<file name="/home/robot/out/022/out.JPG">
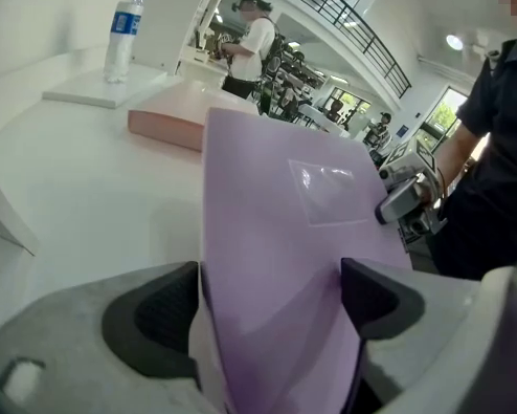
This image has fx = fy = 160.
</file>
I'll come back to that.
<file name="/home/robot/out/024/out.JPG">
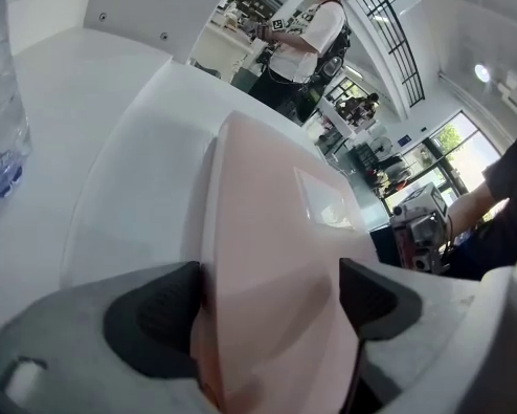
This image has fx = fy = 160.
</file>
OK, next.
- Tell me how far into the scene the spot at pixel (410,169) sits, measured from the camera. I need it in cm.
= 329.4
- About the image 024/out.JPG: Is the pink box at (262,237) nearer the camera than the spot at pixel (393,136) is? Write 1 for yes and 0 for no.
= 1
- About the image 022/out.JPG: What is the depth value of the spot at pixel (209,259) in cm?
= 9.5
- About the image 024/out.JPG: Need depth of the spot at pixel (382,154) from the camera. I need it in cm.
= 373.8
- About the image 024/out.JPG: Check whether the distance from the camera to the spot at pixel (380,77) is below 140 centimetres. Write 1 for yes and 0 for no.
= 0
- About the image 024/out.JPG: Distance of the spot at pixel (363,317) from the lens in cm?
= 5.8
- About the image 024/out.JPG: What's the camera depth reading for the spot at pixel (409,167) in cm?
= 331.2
